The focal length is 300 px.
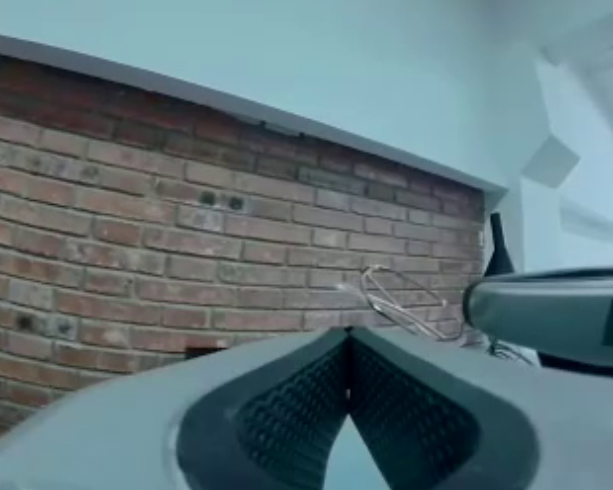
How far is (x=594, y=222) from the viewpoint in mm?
1784

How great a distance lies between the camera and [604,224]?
6.048 feet

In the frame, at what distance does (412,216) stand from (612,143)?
3.38 metres

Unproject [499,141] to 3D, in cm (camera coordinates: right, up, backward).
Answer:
(83.4, 43.2, -107.0)

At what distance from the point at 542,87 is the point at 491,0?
2.464 feet

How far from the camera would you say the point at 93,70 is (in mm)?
553

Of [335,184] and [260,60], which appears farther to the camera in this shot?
[335,184]

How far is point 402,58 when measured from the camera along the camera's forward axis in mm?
845

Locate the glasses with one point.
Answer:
(406,303)

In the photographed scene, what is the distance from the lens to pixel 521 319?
0.10 m

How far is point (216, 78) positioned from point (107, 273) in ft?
1.67

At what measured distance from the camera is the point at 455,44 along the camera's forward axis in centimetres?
97.9

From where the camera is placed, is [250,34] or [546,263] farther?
[546,263]

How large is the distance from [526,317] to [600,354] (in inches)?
1.21

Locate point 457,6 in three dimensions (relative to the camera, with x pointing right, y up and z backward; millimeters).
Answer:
(696, 1122, -1012)

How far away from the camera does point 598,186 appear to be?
1692 mm

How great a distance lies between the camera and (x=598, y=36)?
0.76 metres

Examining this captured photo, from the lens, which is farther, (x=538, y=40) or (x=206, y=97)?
(x=538, y=40)
